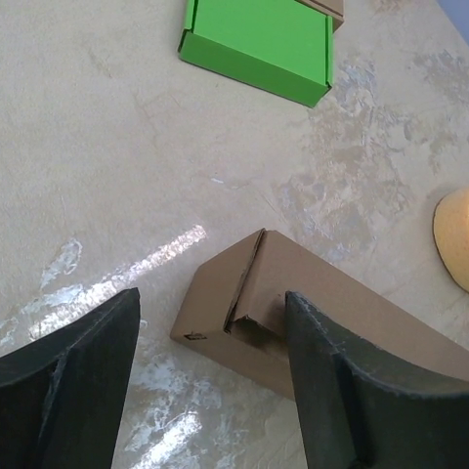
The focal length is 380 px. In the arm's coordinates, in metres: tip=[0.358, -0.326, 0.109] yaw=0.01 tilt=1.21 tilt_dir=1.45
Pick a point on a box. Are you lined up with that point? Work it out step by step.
Box: pixel (270, 44)
Where the gripper would land if lowered vertically: (162, 327)
Offset right in the picture ≈ 0.065 m
Offset up in the picture ≈ 0.221 m
Picture right, in the arm's axes = (cos(yaw), sin(yaw)) = (cos(0.01), sin(0.01)) = (1.000, 0.010)
Picture up, in the arm's axes = (-sin(yaw), cos(yaw)) = (-0.010, 1.000)
Move = offset right × picture right + offset up × picture up = 0.065 × (1.000, 0.010) + 0.221 × (-0.010, 1.000) = (0.063, 0.222) m
Goal = tip + move = (0.358, -0.326) + (0.063, 0.222) = (0.421, -0.104) m
Distance to move = √(0.063² + 0.222²) = 0.231 m
Lined up (within 0.02 m)? 0.231 ≥ 0.02, so no
